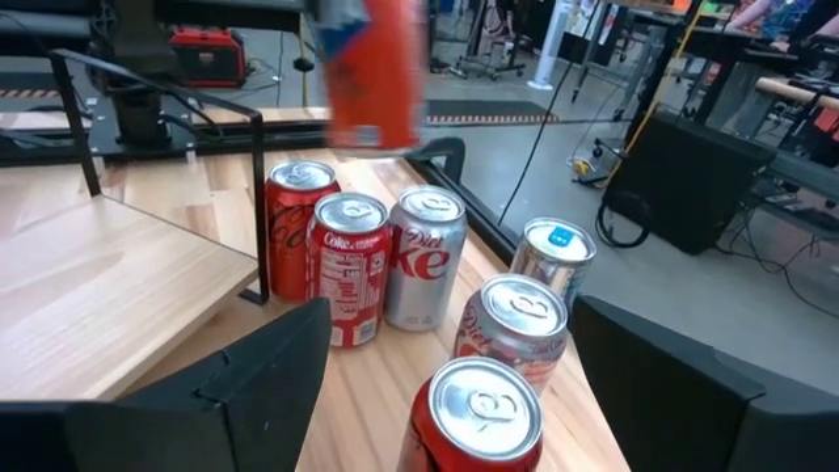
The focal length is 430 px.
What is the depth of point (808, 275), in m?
2.107
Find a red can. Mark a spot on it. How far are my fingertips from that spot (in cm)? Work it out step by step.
Where the fingertips would meet: at (458, 311), depth: about 10.9 cm
Red can: at (484, 409), depth: about 19.7 cm
Forward = object depth - fingertip depth = 19.7 - 10.9 = 8.8 cm
Right of the fingertips: about 2.1 cm
Down from the fingertips: about 6.1 cm
Distance = sqrt(forward^2 + right^2 + down^2) = sqrt(8.8^2 + 2.1^2 + 6.1^2) = 10.9 cm
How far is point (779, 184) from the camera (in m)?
2.232
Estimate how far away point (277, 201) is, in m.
0.339
